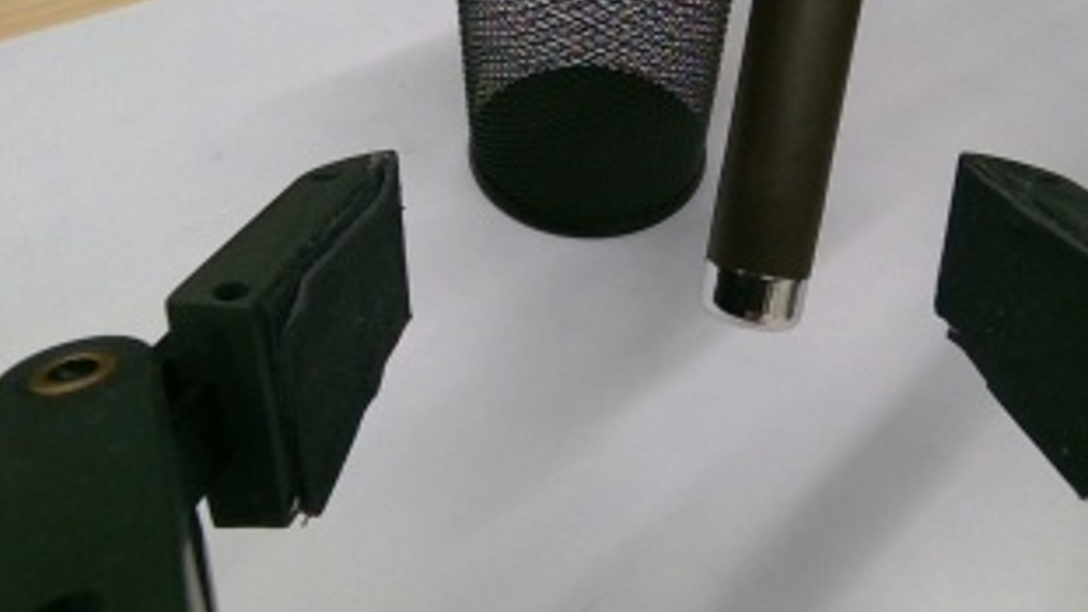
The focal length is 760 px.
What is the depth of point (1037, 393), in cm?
8.2
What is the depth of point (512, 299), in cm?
22.8
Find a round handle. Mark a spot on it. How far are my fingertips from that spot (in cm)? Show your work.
Where the fingertips would meet: pixel (694, 213), depth ~ 11.2 cm
Round handle: pixel (795, 43), depth ~ 12.4 cm
Ahead = object depth - fingertip depth = 12.4 - 11.2 = 1.2 cm
Right of the fingertips ~ 1.8 cm
Down from the fingertips ~ -2.7 cm
Straight-line distance = sqrt(ahead**2 + right**2 + down**2) = sqrt(1.2**2 + 1.8**2 + (-2.7)**2) = 3.5 cm
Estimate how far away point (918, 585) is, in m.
0.18
